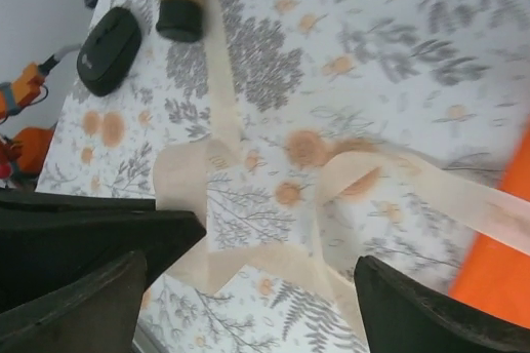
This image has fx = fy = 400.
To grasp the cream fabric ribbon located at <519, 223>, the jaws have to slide right.
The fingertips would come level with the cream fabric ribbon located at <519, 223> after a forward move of 5.3cm.
